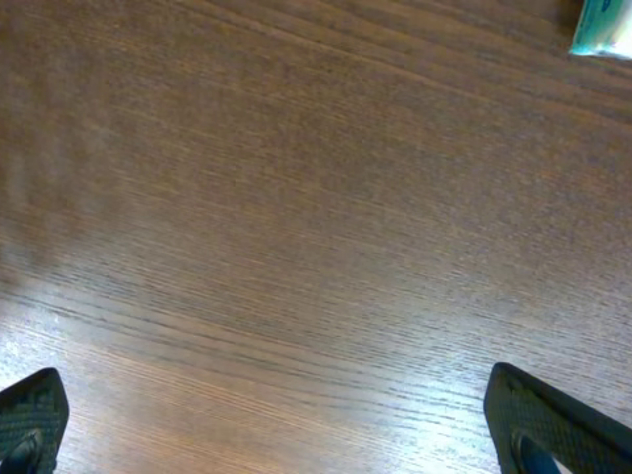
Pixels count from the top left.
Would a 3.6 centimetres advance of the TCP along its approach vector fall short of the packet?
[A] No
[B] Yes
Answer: B
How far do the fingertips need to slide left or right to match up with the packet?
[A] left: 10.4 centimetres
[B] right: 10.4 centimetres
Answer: B
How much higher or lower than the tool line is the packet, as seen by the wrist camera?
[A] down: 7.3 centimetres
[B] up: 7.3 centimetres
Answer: B
